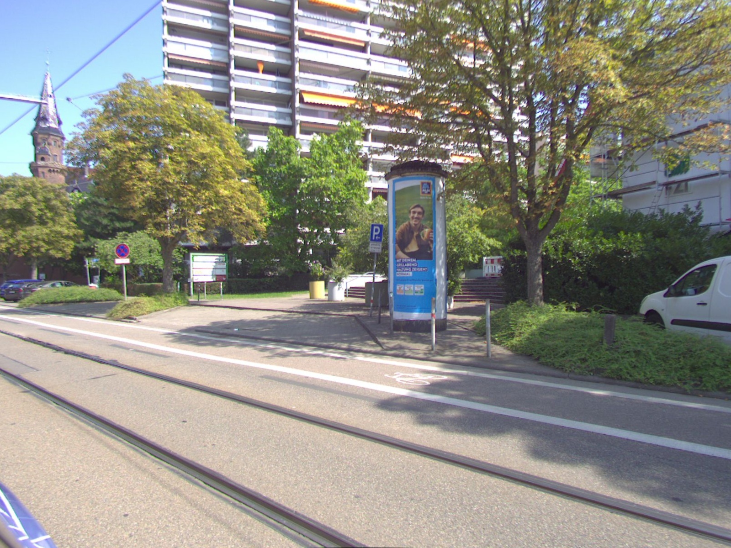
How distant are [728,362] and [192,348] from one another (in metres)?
9.72

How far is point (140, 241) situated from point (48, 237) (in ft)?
37.2

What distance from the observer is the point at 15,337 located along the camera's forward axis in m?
12.9

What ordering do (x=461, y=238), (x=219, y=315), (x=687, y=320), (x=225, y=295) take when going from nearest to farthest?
1. (x=687, y=320)
2. (x=461, y=238)
3. (x=219, y=315)
4. (x=225, y=295)

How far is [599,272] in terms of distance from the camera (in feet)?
43.6

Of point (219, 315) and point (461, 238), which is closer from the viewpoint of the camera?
point (461, 238)

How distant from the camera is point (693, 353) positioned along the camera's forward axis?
20.6ft

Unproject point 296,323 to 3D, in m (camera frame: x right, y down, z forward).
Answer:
(-2.28, 1.60, 15.13)

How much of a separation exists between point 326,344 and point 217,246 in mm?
27728

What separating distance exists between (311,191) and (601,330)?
2429 cm

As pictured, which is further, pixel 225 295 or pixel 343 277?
pixel 225 295

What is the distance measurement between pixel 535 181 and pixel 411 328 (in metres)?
4.38

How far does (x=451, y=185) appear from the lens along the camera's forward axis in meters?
13.0

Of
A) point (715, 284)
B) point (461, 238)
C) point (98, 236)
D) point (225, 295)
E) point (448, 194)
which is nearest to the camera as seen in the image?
point (715, 284)

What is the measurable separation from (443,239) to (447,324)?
213 cm

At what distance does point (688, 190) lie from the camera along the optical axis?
20.0 meters

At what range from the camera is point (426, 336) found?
426 inches

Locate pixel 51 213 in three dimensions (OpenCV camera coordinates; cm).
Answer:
(-2928, -549, 4252)

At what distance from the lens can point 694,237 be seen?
40.7 feet

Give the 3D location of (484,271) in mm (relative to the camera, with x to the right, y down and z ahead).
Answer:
(6017, -110, 23173)

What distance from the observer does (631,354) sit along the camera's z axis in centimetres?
671

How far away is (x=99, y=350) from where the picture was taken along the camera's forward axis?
996 cm

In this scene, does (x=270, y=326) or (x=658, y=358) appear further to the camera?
(x=270, y=326)
